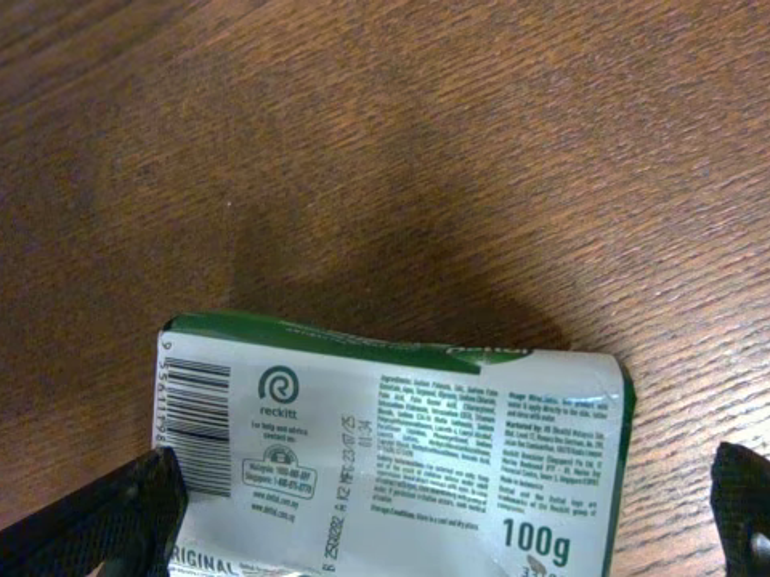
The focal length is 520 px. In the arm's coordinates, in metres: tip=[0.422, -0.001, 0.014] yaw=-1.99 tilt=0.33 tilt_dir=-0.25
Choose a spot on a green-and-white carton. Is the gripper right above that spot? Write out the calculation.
Green-and-white carton: at (387, 457)
Spot straight below the gripper: (433, 477)
Offset right in the image ≈ -0.007 m
Offset up in the image ≈ 0.007 m
Image right, in the arm's axes = (cos(yaw), sin(yaw)) = (cos(-1.99), sin(-1.99)) = (-0.407, -0.913)
Image up, in the arm's axes = (-sin(yaw), cos(yaw)) = (0.913, -0.407)
Move = offset right × image right + offset up × image up = -0.007 × (-0.407, -0.913) + 0.007 × (0.913, -0.407) = (0.009, 0.004) m
Target = tip + move = (0.422, -0.001) + (0.009, 0.004) = (0.431, 0.003) m
Distance to move = √(0.009² + 0.004²) = 0.010 m
Lined up (within 0.02 m)? 0.010 < 0.02, so yes
